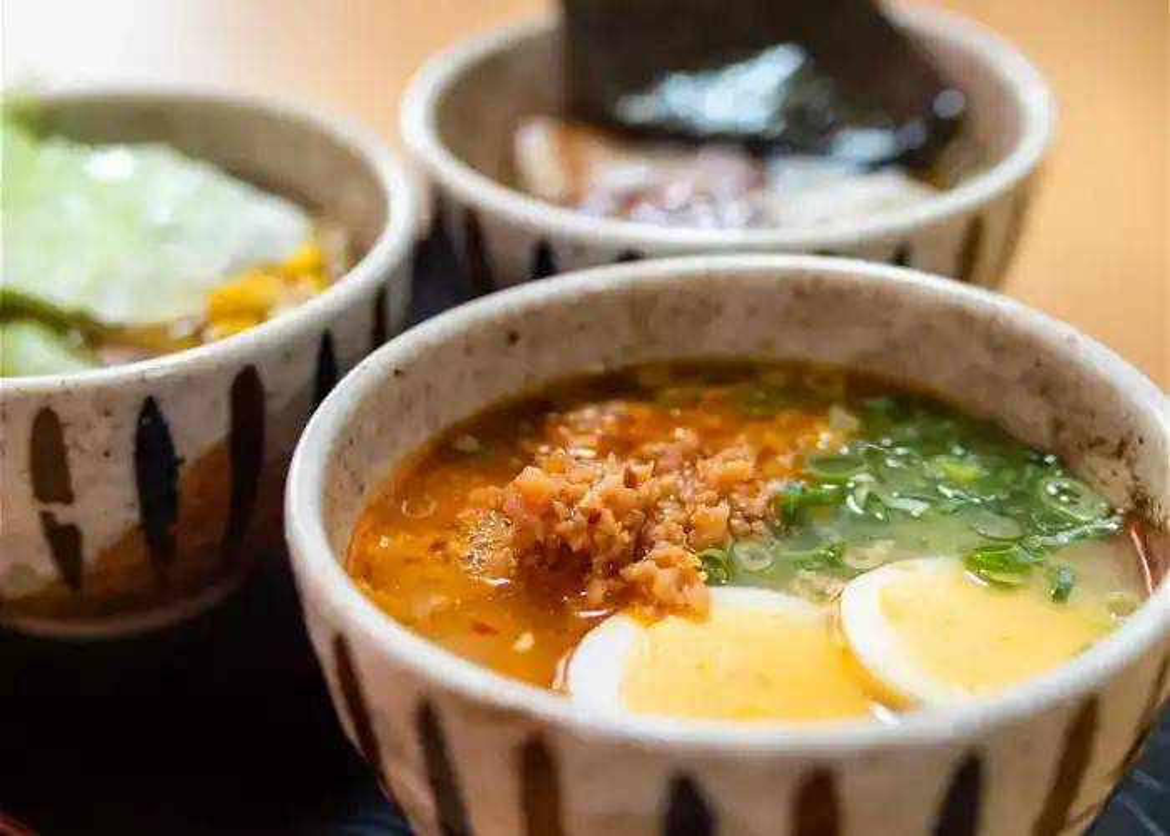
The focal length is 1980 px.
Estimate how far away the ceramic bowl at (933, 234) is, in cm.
43.5
